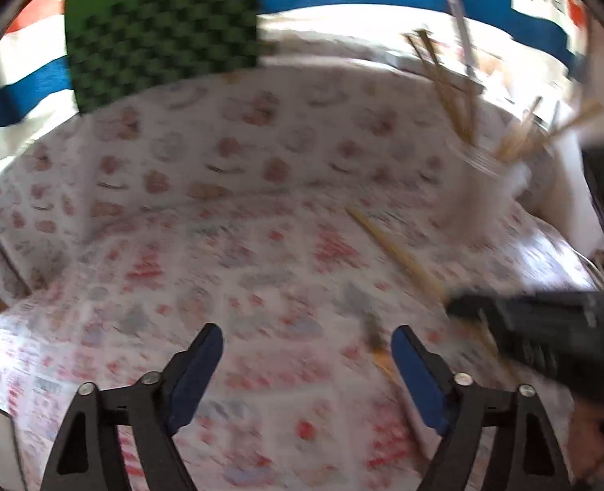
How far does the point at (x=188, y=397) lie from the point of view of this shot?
It's about 6.3 centimetres away.
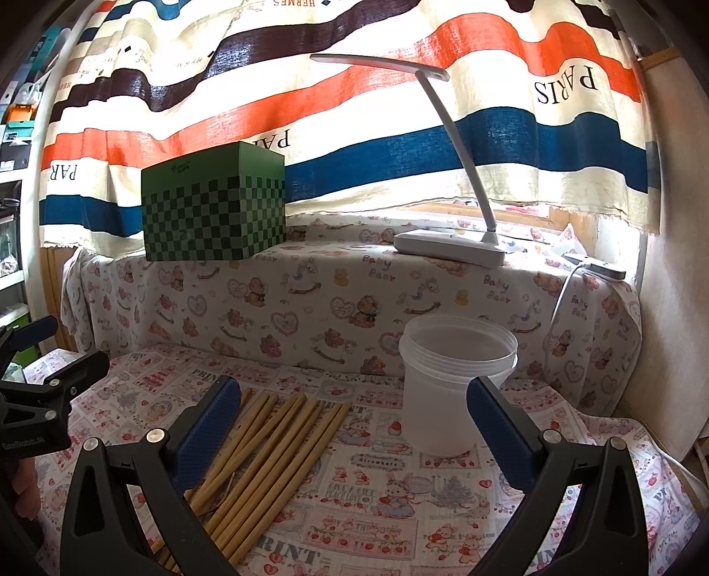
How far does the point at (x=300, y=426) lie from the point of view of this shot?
It's about 23.6 centimetres away.
